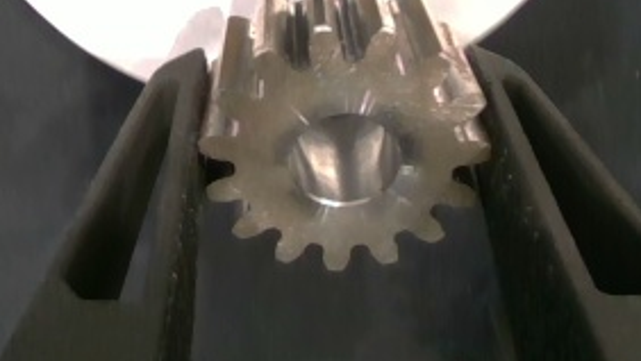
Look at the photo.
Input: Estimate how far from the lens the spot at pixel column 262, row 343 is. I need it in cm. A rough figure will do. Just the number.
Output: 20
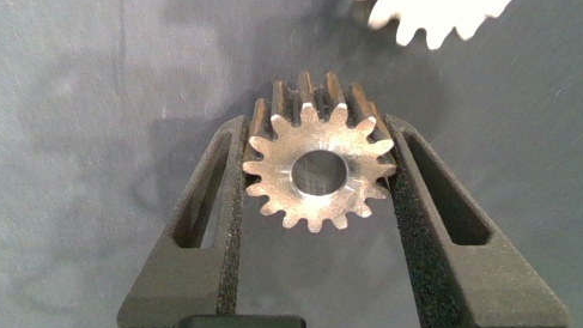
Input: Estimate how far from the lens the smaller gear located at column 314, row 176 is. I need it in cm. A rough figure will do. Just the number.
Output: 11
